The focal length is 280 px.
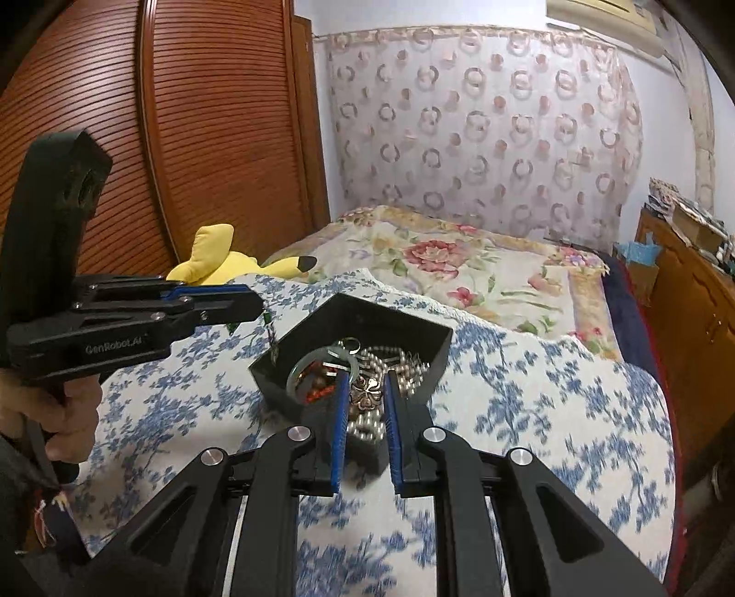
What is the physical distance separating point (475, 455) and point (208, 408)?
10.77 inches

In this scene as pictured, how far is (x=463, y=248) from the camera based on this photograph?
1122 millimetres

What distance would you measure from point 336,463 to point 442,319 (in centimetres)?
28.8

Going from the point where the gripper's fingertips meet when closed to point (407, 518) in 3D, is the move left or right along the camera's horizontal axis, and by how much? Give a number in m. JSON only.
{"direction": "right", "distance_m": 0.029}

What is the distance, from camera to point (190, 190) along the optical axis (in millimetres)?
745

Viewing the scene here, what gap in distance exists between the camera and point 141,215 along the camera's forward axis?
0.64 m

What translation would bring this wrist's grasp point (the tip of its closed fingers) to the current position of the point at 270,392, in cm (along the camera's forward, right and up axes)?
(8.7, -7.9, -3.2)

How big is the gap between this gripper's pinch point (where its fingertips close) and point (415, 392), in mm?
72

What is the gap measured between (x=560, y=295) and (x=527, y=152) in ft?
4.04

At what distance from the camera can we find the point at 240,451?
21.2cm

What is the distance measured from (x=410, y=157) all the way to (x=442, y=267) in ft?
4.15

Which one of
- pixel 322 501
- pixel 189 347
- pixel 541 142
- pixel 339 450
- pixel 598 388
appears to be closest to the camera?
pixel 339 450

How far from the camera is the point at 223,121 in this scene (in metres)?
0.75

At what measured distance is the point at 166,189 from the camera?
2.158 feet

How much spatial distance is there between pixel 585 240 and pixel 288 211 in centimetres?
192.5

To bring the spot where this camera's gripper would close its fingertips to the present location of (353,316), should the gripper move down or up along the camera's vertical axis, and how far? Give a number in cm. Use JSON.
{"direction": "up", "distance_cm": 3.0}

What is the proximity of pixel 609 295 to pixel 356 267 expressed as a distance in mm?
997

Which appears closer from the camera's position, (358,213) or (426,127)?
(358,213)

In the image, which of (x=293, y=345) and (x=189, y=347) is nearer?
(x=293, y=345)

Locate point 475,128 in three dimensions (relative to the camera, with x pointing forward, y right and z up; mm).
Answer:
(1505, 733, 1212)

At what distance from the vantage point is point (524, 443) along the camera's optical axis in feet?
0.64

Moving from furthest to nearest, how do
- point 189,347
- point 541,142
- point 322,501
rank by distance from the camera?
point 541,142 → point 189,347 → point 322,501

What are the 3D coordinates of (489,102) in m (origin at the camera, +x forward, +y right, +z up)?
(1.355, 0.806, 1.357)

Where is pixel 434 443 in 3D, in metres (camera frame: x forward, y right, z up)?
(0.074, 0.020, -0.039)

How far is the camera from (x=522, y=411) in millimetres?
220

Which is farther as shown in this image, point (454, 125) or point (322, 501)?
point (454, 125)

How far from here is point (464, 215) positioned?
1902 mm
